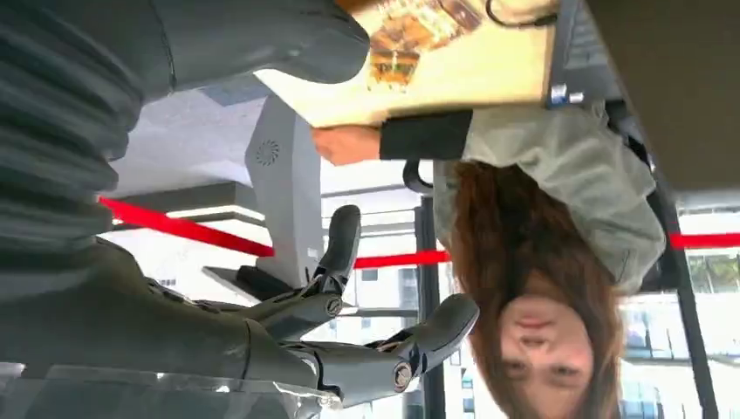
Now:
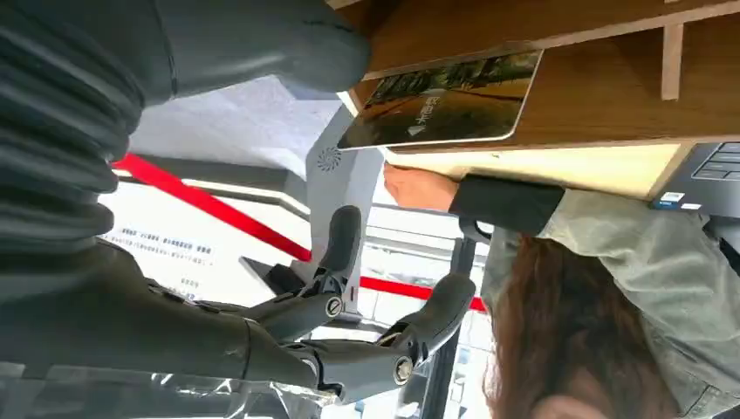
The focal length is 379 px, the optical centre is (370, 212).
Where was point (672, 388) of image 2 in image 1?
[604, 261]
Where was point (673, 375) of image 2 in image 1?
[602, 251]
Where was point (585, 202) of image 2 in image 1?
[492, 117]
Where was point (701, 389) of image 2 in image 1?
[625, 255]
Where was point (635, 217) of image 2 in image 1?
[536, 120]
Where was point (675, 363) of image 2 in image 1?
[601, 240]
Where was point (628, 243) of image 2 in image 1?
[536, 143]
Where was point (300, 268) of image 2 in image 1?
[266, 264]
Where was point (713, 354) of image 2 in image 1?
[626, 222]
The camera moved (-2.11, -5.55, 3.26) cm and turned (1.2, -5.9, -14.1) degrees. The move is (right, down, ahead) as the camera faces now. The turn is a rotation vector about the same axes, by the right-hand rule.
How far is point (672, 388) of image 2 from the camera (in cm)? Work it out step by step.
In image 1: (604, 261)
Lens distortion: small
With the camera's turn undone = (604, 261) rotated by (-1.2, 5.9, 14.1) degrees = (641, 338)
Parallax in y = 338 - 388 = -50 px
Pixels from centre = 338 - 212 = 126 px
Depth = (focal length × move down - pixels from centre × move ahead) / parallax = (379 × (-5.55) - 126 × 3.26) / (-50) = (-2103.45 - 410.76) / (-50) = -2514.21 / (-50) = 50.3 cm
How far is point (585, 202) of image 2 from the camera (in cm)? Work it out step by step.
In image 1: (492, 117)
Lens distortion: small
With the camera's turn undone = (492, 117) rotated by (-1.2, 5.9, 14.1) degrees = (555, 160)
Parallax in y = 160 - 202 = -42 px
Pixels from centre = 160 - 212 = -52 px
Depth = (focal length × move down - pixels from centre × move ahead) / parallax = (379 × (-5.55) - (-52) × 3.26) / (-42) = (-2103.45 - (-169.52)) / (-42) = -1933.93 / (-42) = 46.0 cm
